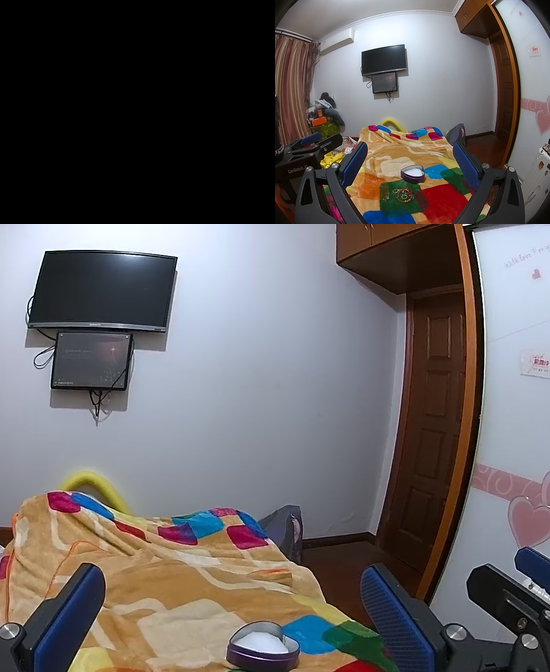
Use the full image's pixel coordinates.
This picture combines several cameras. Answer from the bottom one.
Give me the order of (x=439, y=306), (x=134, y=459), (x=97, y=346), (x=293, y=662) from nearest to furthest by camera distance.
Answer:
(x=293, y=662), (x=97, y=346), (x=134, y=459), (x=439, y=306)

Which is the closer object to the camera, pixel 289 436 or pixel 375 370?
pixel 289 436

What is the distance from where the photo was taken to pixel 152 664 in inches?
12.00

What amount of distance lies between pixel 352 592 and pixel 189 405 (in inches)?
54.72

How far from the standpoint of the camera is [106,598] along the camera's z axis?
419 mm

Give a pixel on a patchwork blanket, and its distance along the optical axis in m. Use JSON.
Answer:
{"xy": [181, 606], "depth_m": 0.451}

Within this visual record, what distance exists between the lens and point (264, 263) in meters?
1.618

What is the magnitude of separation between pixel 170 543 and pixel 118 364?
3.081 ft

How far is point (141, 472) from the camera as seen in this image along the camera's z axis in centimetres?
148.9

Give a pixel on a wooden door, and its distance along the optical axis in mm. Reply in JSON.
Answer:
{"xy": [434, 427], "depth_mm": 1909}

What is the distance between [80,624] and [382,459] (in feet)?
7.894

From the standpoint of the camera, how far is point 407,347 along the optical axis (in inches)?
83.69

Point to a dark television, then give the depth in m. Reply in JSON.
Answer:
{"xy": [103, 291], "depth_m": 1.179}

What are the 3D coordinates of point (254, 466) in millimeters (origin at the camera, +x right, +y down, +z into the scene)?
(-122, 106, 1789)

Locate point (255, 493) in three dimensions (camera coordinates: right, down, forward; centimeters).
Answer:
(-11.5, 27.2, 182.4)

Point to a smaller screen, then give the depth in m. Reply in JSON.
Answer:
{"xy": [91, 359], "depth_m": 1.218}

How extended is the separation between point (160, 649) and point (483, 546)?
1.209 meters

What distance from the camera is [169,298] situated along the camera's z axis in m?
1.347

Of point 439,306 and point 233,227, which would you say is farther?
point 439,306

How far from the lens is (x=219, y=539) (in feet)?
2.935

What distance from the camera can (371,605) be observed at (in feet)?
0.342
